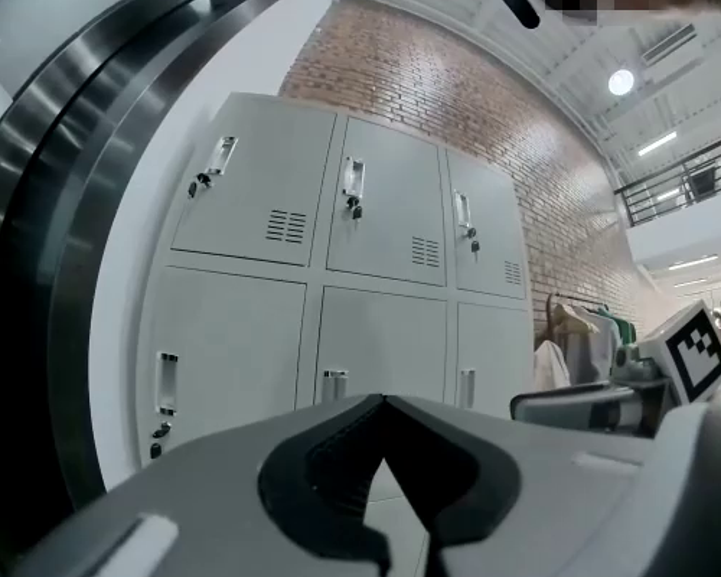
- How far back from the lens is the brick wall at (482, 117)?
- 139.6 cm
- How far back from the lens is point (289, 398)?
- 31.4 cm
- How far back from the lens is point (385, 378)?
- 36.3 cm
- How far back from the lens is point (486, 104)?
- 147.6 cm
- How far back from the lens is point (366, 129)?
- 47.7 cm
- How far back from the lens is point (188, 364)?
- 27.7 cm
